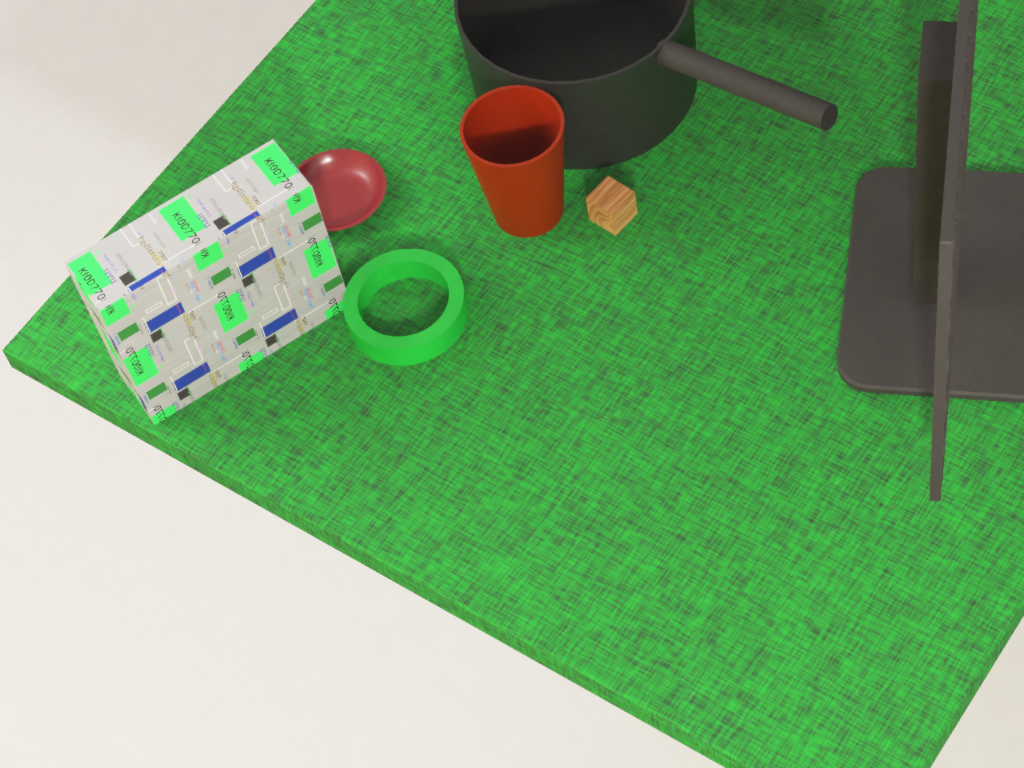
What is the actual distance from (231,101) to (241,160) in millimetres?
267

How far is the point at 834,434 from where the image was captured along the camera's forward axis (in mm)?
1770

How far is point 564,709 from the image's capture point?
2.53 m

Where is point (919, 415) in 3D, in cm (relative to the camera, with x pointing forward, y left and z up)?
(177.0, -31.6, -2.4)

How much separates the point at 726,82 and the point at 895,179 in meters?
0.17

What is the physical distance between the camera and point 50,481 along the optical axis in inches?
109.64

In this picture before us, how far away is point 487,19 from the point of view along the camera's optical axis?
200.1cm

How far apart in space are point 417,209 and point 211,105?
1.21m

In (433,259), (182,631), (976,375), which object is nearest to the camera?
(976,375)

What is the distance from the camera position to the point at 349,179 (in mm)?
1969

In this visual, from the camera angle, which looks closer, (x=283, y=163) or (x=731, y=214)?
(x=283, y=163)

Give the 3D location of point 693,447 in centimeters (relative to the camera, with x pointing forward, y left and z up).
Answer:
(178.1, -14.1, -4.9)

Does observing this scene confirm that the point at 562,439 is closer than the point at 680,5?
Yes

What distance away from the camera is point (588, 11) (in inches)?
80.28

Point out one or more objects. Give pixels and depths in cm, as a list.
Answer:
- bowl [345, 186]: 196.5 cm
- cup [515, 139]: 190.4 cm

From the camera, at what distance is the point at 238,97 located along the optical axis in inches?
80.44

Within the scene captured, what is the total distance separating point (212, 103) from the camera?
10.132 ft

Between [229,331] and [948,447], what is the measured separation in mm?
574
